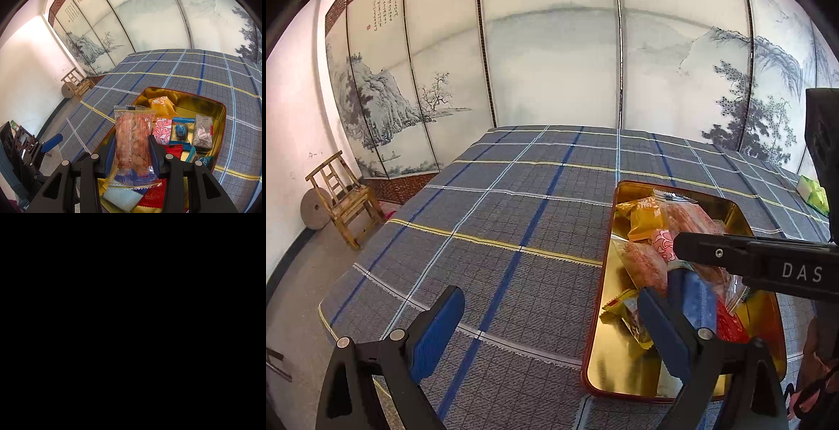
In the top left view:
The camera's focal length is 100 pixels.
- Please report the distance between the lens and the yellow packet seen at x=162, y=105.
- It's about 19.2 centimeters away.
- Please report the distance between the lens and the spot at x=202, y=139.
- It's about 12.3 centimeters away.
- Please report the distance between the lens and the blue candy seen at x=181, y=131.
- It's about 15.3 centimeters away.
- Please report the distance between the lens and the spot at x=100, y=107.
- It's about 34.0 centimeters away.
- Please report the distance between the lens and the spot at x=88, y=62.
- It's about 141.5 centimeters away.
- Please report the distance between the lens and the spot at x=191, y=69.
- It's about 27.9 centimeters away.
